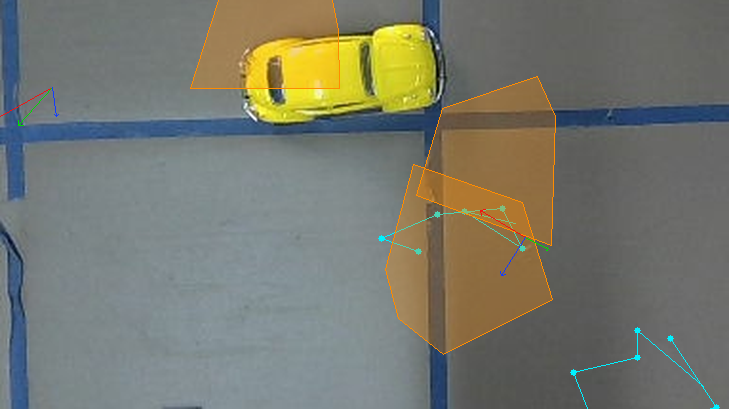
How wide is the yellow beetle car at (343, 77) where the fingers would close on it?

Around 43 millimeters.

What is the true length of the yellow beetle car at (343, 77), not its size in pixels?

Around 112 millimeters.

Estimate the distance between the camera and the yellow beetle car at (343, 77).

Around 468 millimeters.

